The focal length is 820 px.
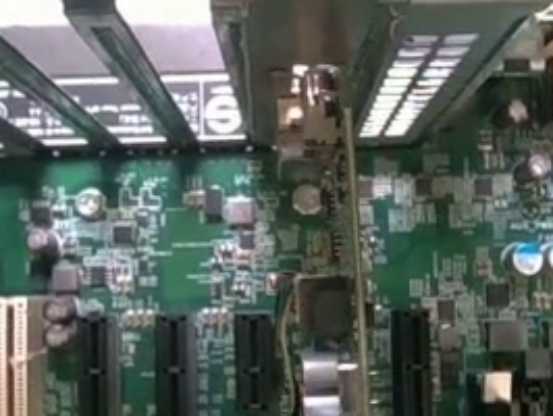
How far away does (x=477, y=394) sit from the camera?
211mm

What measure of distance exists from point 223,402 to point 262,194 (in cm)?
5.6

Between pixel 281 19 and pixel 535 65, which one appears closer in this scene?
pixel 281 19

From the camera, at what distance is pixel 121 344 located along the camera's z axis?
0.708 ft

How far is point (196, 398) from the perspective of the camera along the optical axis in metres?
0.213

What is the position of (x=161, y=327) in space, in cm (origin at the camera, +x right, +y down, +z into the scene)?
(-3.0, 3.1, 21.2)

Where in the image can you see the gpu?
[325,323]

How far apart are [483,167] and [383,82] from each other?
0.074m

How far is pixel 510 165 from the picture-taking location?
8.65 inches

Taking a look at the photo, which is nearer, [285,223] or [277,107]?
[277,107]

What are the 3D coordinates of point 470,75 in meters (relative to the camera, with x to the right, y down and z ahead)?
(0.036, -0.024, 0.154)

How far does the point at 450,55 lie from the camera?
0.451 feet

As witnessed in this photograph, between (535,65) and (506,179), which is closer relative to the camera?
(535,65)

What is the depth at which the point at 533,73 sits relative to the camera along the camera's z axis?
0.200 m

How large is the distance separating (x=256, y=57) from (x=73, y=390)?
11.7cm

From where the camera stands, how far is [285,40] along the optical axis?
13.2cm

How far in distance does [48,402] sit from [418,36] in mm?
142

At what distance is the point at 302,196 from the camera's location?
0.720 ft
